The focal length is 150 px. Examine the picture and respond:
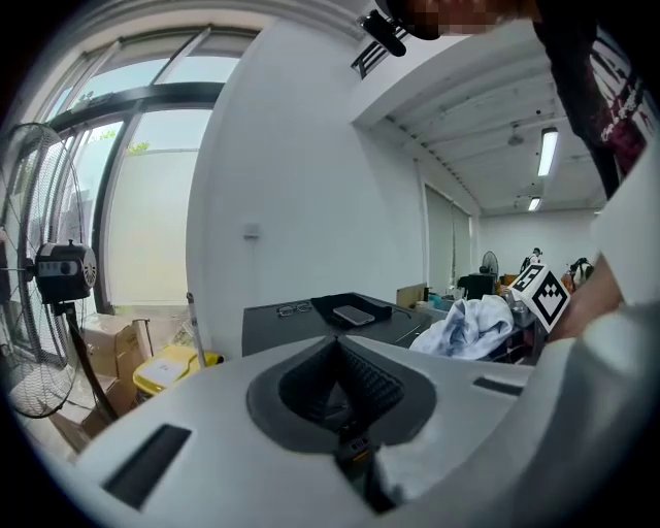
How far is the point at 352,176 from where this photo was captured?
1.22 meters

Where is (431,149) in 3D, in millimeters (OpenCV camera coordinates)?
(1439, -1634, 1755)

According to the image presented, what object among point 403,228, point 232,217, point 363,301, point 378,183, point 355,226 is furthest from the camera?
point 403,228

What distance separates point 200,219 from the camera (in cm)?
69.7

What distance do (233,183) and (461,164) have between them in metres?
3.22

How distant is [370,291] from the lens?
1349mm

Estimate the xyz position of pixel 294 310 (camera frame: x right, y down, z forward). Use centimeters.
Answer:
(-15.4, 20.1, 59.9)

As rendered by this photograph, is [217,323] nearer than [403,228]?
Yes

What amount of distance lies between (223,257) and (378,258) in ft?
3.98

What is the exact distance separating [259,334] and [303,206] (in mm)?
847

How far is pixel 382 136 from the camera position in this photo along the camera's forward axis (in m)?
1.43

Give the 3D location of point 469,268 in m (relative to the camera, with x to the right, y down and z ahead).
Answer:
(3.878, 0.222, 3.579)

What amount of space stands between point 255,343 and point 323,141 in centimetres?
138.2

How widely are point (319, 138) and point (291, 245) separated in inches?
35.16

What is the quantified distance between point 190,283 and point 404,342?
40.40 inches

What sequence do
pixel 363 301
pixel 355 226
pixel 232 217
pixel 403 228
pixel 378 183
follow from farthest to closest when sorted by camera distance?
1. pixel 403 228
2. pixel 378 183
3. pixel 355 226
4. pixel 232 217
5. pixel 363 301

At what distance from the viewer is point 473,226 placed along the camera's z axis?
3544 millimetres

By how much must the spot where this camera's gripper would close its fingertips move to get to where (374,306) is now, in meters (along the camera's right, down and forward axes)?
(0.164, 0.135, 0.503)

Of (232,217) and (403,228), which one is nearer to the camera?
(232,217)

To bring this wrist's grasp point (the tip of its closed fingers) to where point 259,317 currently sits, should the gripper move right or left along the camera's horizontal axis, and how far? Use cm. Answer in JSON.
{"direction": "left", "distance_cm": 28.3}

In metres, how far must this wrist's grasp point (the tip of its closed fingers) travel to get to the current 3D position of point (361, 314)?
0.46

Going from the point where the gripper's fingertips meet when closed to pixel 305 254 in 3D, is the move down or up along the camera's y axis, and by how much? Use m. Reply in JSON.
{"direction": "up", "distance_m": 0.098}

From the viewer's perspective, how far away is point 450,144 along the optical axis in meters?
1.55

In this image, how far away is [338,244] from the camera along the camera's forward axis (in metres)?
1.17

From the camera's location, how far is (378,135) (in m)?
1.40

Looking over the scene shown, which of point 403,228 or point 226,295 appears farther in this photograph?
point 403,228

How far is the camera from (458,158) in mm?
1802
